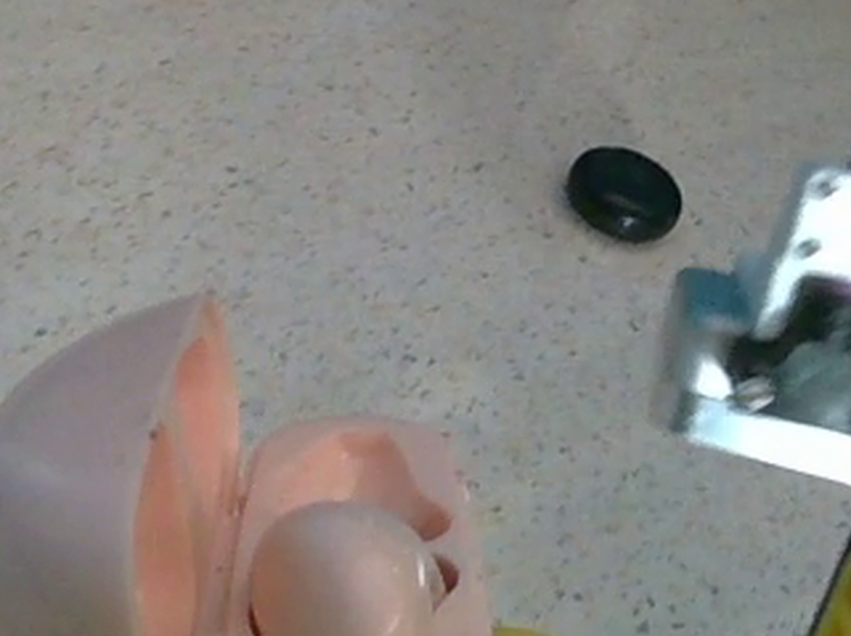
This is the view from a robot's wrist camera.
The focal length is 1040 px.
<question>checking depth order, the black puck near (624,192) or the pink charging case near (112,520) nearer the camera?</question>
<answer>the pink charging case</answer>
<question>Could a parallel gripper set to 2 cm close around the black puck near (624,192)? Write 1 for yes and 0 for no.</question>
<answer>0</answer>
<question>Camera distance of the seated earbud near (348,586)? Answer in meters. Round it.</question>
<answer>approx. 0.07 m</answer>
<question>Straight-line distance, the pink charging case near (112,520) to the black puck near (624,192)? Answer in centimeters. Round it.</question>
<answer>approx. 39 cm</answer>
